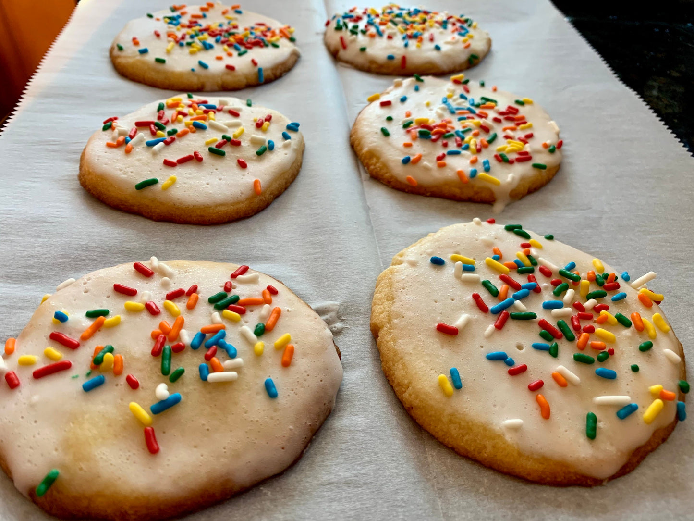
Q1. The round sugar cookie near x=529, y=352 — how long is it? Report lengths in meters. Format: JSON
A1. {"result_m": 0.075}

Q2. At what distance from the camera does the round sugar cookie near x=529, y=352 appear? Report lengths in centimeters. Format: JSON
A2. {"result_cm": 16.0}

